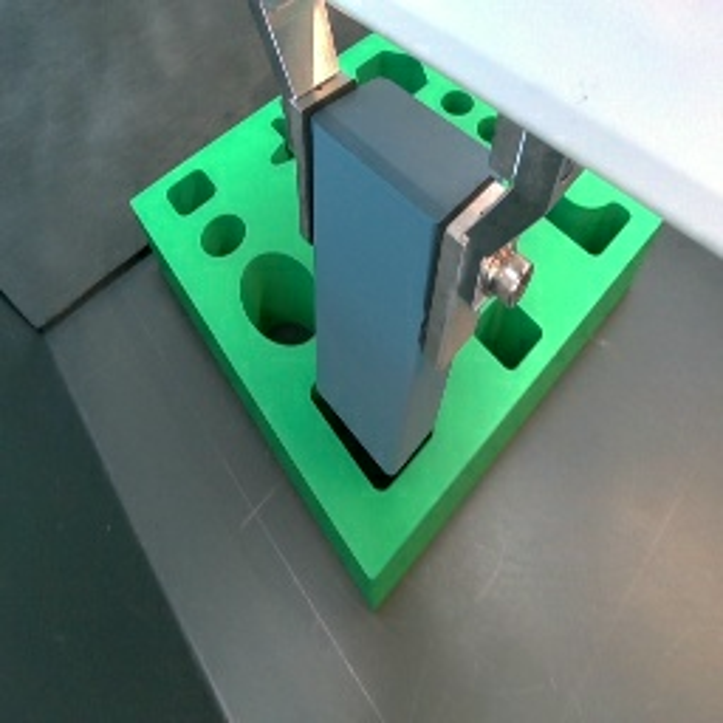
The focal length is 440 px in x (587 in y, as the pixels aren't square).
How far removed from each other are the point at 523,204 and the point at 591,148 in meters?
0.032

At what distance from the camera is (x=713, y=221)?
6.1cm

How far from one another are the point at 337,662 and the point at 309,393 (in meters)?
0.096

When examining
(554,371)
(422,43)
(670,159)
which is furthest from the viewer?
(554,371)

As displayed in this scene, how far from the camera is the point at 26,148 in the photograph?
0.937 feet

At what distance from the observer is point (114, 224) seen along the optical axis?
1.026 ft

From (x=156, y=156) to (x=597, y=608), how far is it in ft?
1.144

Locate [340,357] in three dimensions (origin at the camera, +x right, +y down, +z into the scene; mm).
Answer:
(-5, -2, 178)

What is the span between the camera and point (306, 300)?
10.53 inches

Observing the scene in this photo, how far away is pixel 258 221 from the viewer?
26.2 cm

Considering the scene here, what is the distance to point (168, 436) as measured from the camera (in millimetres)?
262

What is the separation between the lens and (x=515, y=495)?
9.27 inches

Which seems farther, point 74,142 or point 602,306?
point 74,142

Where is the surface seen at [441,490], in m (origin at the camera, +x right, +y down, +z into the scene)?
(0.038, 0.040, 0.189)

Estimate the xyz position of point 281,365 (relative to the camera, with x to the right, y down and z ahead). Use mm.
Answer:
(-36, 0, 219)

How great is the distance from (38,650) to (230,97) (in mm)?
301

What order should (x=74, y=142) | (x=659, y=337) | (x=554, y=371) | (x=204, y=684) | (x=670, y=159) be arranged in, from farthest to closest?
(x=74, y=142) → (x=659, y=337) → (x=554, y=371) → (x=204, y=684) → (x=670, y=159)

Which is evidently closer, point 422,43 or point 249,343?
point 422,43

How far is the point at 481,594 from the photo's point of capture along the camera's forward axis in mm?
216

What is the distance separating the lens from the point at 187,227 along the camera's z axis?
26.4cm

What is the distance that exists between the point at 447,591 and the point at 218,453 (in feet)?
0.452

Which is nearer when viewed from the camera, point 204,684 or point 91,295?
point 204,684

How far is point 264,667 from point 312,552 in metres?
0.046
